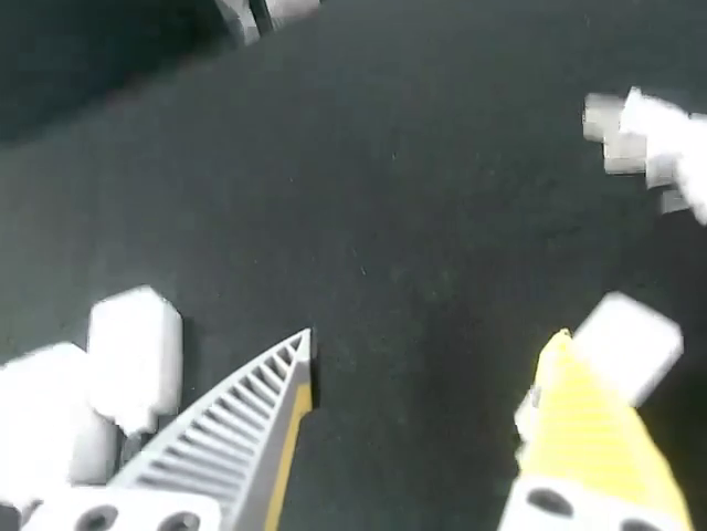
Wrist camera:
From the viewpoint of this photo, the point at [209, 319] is 23.1 cm away.
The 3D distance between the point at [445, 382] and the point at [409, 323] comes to 2.8 cm.
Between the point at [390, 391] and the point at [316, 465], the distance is 3.7 cm.
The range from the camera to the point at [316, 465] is 17.9 cm.
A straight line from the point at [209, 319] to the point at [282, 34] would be 23.4 cm long.
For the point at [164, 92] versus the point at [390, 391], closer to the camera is the point at [390, 391].
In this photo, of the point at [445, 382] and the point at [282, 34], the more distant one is the point at [282, 34].
